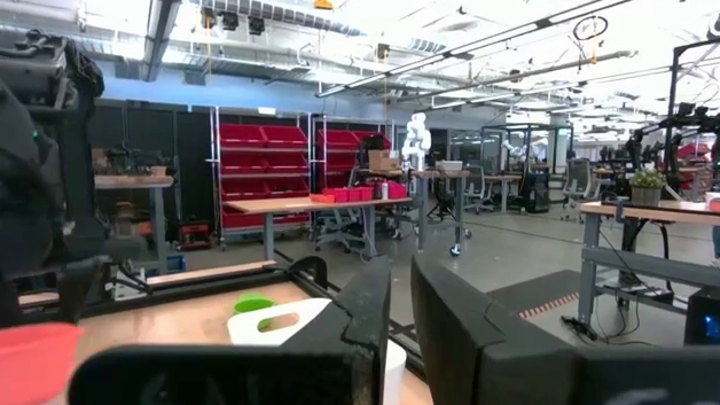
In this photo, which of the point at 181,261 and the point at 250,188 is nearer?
the point at 181,261

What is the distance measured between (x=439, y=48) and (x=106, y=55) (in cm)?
413.5

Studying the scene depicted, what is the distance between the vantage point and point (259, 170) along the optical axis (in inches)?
165.94

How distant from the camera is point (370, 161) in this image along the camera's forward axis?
4.20m

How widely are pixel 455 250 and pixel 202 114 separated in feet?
10.48

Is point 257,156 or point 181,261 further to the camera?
point 257,156

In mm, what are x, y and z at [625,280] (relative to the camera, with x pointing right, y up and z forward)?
(1540, -453, 2123)

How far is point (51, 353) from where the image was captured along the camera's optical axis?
1.069ft

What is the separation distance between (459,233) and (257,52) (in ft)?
11.36

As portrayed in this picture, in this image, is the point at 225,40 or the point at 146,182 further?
the point at 225,40

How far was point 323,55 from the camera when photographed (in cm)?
506.0

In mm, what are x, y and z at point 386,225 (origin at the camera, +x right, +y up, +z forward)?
(353, -302, 4885)

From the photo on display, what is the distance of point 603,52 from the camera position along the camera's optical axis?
188.73 inches

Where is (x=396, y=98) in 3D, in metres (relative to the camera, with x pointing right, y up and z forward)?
(0.563, 1.628, 5.799)

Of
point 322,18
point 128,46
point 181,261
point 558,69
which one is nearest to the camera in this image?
point 181,261

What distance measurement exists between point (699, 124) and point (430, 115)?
429.2 centimetres

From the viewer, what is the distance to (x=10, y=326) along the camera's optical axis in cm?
34.1

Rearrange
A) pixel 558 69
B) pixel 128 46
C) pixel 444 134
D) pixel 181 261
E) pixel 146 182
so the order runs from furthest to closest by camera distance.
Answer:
pixel 444 134
pixel 558 69
pixel 128 46
pixel 181 261
pixel 146 182

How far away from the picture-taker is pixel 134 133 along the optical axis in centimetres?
384.8

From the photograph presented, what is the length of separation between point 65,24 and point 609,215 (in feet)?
17.67

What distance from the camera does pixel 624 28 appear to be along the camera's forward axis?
4289 mm

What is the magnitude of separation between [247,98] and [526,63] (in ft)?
13.21

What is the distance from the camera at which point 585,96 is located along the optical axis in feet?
17.96
